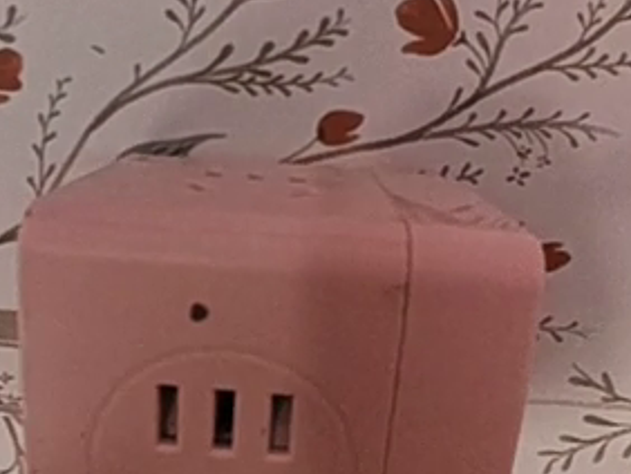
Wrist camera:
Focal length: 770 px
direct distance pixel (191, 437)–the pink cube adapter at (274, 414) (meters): 0.009
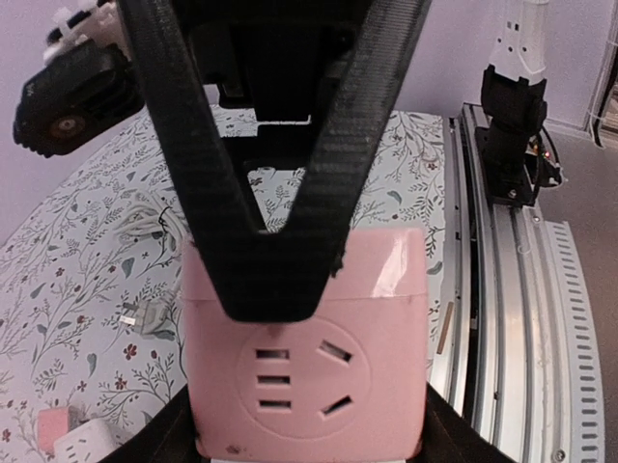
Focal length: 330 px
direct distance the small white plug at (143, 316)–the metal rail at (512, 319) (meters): 0.353
